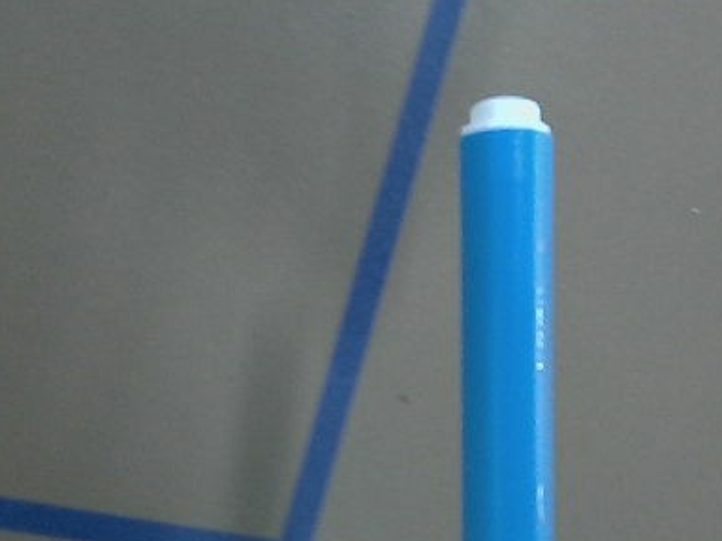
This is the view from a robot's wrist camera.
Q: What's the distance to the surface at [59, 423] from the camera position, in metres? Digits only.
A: 0.262
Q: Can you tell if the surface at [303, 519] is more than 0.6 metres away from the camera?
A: No.
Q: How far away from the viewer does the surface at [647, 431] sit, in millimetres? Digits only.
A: 285
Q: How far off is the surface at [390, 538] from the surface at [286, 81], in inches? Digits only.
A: 5.8
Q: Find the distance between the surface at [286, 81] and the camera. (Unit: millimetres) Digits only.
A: 263
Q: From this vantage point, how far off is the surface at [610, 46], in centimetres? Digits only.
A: 27.5
